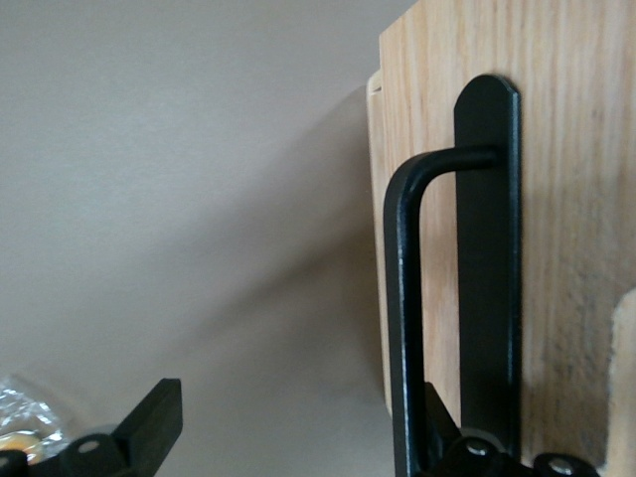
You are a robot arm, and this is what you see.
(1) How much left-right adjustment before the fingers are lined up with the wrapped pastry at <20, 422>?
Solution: 25.2 cm to the left
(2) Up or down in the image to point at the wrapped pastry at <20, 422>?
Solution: down
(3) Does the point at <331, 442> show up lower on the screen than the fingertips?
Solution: yes
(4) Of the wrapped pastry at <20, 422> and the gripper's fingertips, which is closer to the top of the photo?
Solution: the gripper's fingertips
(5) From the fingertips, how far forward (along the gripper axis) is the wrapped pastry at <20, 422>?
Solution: around 15.7 cm
